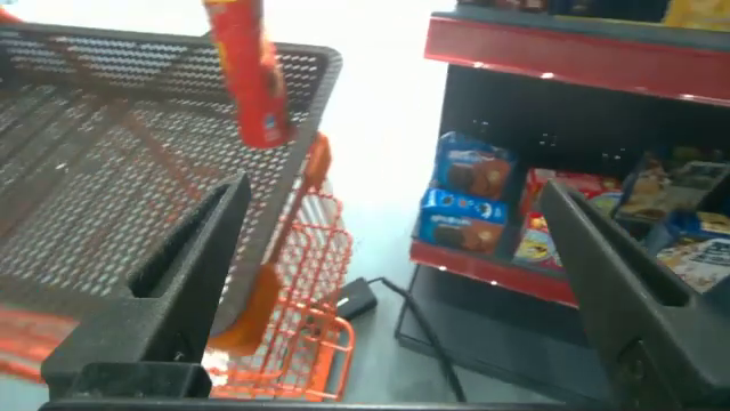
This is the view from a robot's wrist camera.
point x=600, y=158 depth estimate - 571 mm
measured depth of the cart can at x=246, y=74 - 331 mm
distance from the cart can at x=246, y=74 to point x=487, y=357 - 792 mm
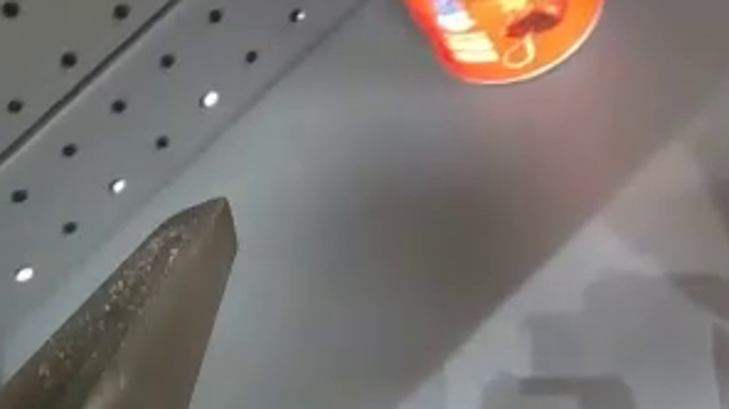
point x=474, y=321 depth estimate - 229 mm
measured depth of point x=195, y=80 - 342 mm
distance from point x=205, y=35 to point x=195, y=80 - 19 mm
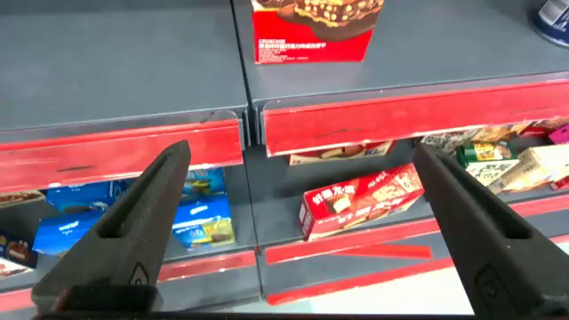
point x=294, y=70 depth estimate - 253 mm
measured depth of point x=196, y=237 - 514 mm
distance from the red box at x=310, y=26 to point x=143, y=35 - 155 mm
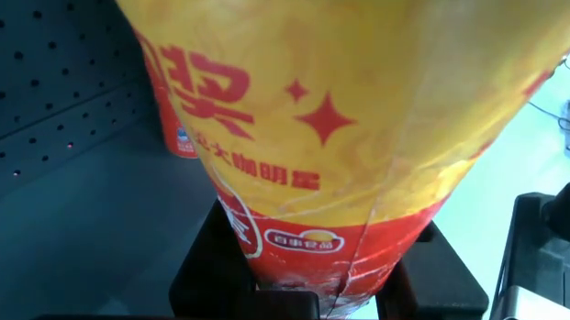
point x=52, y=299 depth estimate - 210 mm
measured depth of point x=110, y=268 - 229 mm
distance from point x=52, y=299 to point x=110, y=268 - 39 mm
